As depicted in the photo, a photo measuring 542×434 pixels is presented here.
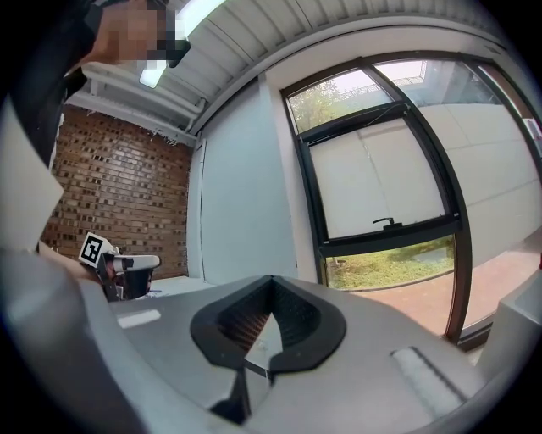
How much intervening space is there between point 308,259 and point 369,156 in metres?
0.782

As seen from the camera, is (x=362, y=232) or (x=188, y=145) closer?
(x=362, y=232)

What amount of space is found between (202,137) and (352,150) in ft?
6.002

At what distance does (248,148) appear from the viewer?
2.958ft

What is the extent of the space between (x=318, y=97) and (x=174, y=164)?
183.3 cm

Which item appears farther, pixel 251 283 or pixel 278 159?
pixel 278 159

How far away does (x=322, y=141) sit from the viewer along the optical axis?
35.11 inches

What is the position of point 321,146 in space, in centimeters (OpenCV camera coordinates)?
(35.4, -51.0, 89.5)

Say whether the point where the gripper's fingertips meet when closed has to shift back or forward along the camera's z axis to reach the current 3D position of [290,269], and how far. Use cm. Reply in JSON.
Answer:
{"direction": "forward", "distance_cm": 45.0}

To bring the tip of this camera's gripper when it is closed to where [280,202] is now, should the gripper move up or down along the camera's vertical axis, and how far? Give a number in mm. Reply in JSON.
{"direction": "up", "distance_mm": 103}

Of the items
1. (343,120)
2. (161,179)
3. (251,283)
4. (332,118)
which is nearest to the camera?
(251,283)

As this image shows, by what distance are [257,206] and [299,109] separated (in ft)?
3.537

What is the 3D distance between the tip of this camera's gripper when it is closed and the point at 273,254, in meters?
0.590

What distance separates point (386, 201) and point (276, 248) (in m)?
0.717

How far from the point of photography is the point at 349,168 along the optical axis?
77.6cm

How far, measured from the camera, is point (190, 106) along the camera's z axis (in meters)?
1.109

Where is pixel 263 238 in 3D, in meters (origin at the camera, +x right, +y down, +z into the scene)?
(-0.067, 0.151, 0.715)

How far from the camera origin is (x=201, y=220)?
1148mm

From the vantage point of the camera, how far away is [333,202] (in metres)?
0.803

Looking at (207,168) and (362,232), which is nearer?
(362,232)

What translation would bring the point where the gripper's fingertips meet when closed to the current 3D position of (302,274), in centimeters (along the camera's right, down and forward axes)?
(13.6, 24.1, 45.8)

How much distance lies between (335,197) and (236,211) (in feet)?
2.236

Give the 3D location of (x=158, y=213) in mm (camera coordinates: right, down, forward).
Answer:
(-1272, 12, 1109)

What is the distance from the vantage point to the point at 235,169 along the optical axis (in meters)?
0.945

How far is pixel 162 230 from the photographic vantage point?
110.7 cm

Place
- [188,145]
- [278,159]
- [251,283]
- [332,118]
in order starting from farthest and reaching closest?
[188,145], [332,118], [278,159], [251,283]

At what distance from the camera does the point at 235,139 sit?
3.368 feet
